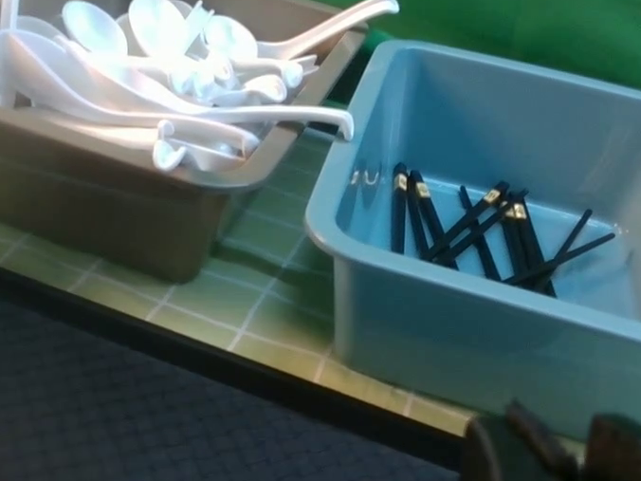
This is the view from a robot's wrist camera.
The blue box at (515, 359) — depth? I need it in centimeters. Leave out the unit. 40.0
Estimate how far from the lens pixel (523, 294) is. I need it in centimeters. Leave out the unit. 37.4
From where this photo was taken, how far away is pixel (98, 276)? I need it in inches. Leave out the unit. 18.8
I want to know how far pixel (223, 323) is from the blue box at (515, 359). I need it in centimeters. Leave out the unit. 15.4
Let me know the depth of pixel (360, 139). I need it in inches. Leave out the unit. 18.2
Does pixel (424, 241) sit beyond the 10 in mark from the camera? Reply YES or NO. YES
